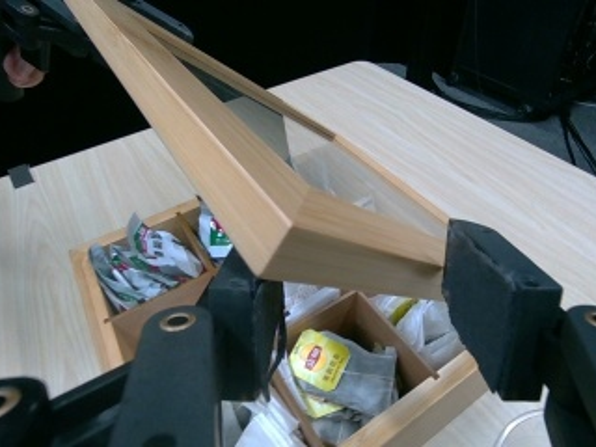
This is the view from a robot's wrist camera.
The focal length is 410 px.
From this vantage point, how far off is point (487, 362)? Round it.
8 cm
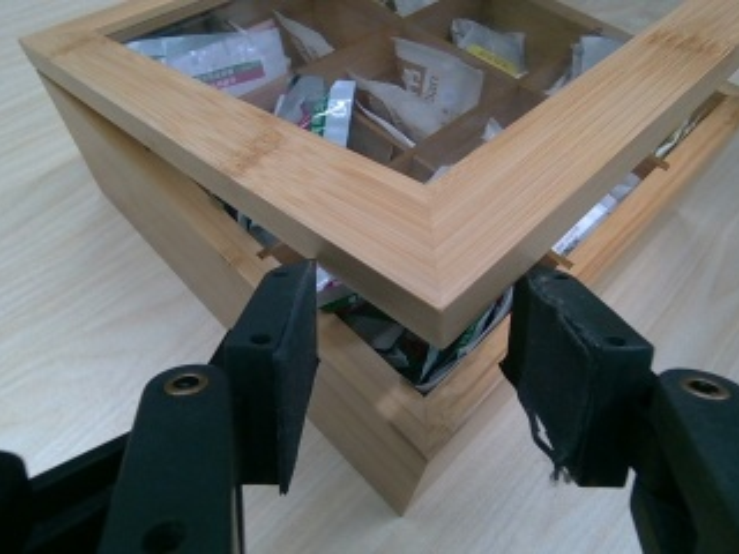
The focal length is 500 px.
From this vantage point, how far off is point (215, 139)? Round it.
15 cm
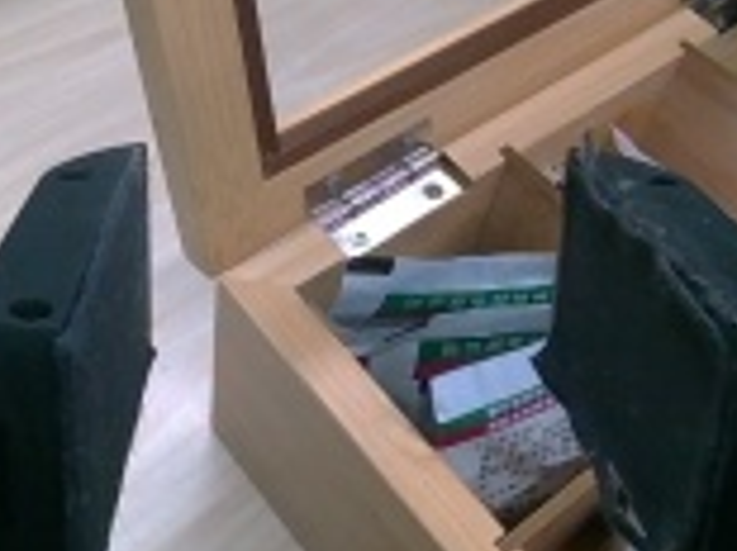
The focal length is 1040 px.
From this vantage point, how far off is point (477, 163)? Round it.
25 cm
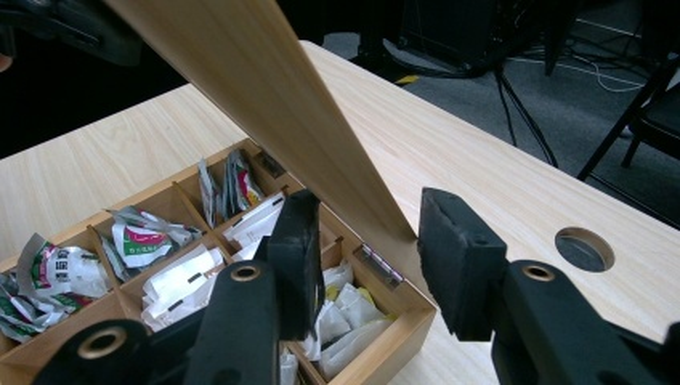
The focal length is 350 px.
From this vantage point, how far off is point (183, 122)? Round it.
48 cm
